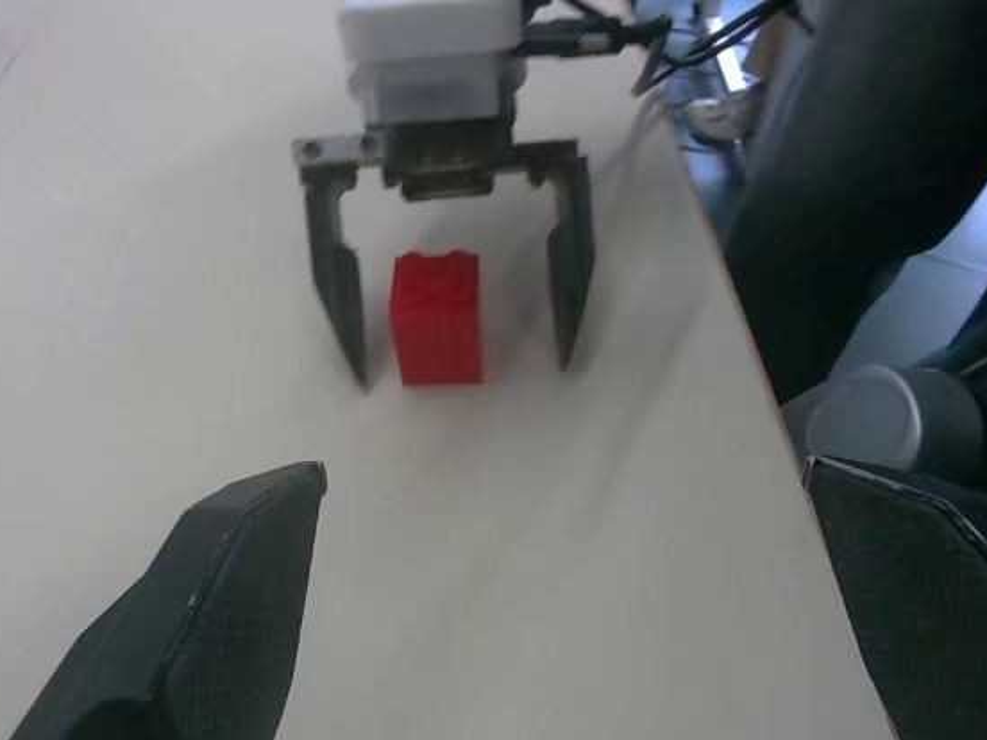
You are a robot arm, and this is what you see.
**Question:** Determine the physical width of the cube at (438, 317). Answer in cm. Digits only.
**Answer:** 3.0

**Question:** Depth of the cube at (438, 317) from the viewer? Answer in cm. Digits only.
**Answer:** 23.6

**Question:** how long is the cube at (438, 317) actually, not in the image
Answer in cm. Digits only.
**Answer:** 4.6

